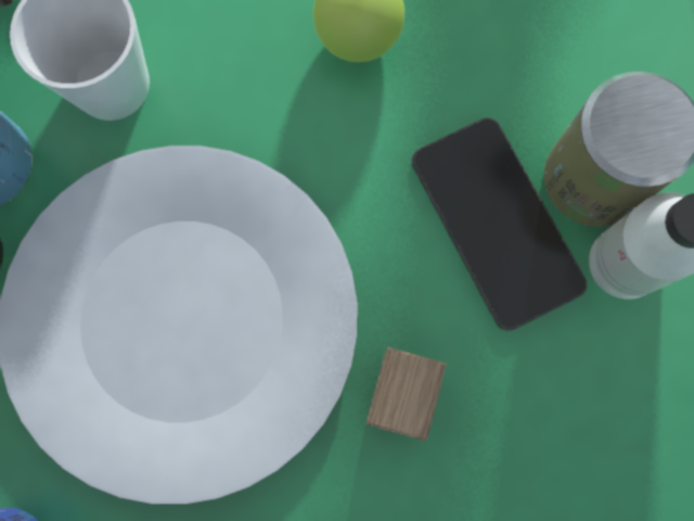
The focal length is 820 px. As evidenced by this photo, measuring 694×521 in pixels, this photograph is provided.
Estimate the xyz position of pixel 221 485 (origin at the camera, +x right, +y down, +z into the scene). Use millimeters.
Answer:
(-84, 151, 548)

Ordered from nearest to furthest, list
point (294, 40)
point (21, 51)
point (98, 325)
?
point (21, 51) < point (98, 325) < point (294, 40)

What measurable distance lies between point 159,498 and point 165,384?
0.077 metres

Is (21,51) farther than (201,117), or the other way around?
(201,117)

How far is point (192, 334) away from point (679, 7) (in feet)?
1.462

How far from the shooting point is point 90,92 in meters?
0.544

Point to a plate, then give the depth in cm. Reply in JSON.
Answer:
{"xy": [177, 325], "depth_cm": 58.2}

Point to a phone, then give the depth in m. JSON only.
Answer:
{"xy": [499, 224], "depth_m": 0.591}

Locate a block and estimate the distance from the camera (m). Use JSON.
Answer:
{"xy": [406, 394], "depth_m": 0.515}

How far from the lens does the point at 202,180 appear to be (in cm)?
59.5

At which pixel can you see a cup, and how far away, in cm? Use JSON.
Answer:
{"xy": [84, 53], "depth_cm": 61.5}

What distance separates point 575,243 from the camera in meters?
0.596

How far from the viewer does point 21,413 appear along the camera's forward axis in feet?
1.830

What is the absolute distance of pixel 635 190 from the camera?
0.503 m

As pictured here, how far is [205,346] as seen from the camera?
1.900 ft

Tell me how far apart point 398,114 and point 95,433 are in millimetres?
316

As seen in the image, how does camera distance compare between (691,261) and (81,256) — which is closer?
(691,261)

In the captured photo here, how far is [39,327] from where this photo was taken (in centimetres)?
57.5

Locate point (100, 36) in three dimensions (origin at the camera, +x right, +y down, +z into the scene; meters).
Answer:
(-0.183, -0.166, 0.606)

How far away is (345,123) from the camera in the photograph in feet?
2.020

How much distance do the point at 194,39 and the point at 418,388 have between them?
31.9cm
